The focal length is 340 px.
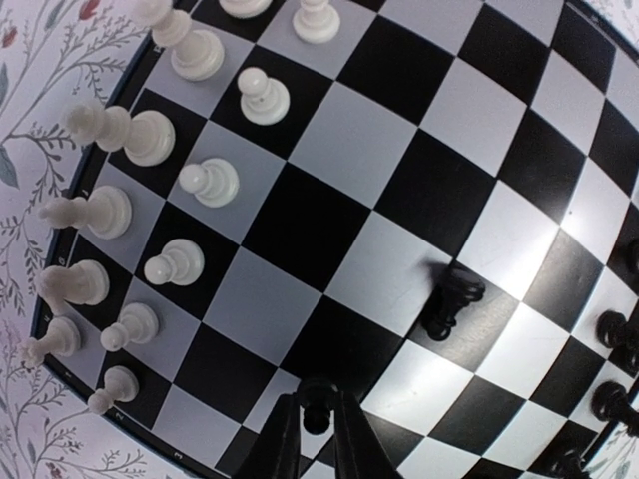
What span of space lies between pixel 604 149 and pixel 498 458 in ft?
0.45

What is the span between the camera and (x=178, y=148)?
0.11 metres

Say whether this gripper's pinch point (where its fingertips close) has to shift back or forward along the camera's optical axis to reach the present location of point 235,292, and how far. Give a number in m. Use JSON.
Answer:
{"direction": "forward", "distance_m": 0.018}

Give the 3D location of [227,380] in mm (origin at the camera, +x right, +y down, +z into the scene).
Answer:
(-33, 54, 115)

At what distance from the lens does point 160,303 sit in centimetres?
11.4

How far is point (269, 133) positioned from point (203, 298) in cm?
6.1

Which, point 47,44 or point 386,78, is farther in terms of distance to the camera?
point 47,44

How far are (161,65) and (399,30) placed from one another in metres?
0.09

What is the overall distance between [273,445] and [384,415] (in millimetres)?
62

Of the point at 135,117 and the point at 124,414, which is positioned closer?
the point at 135,117

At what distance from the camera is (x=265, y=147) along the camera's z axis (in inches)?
4.23

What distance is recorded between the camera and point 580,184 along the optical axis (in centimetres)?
10.2

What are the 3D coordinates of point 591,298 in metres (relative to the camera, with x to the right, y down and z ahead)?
(0.111, 0.026, 0.105)

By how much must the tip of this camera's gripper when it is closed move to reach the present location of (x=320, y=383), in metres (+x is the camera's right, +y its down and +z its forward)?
(0.001, -0.001, 0.014)

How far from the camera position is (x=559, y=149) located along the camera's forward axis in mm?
102

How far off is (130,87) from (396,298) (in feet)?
0.41

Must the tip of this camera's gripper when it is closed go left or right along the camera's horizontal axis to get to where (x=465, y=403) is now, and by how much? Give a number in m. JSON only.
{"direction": "right", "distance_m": 0.056}

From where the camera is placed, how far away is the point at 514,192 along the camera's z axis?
104 mm

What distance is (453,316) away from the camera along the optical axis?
10.1 cm

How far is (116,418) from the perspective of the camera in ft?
0.40

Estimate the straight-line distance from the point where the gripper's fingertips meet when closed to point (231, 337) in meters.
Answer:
0.04

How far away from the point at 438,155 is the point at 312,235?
0.05 meters

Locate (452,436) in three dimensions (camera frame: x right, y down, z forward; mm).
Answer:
(54, 80, 112)

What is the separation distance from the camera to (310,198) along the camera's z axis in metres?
0.11
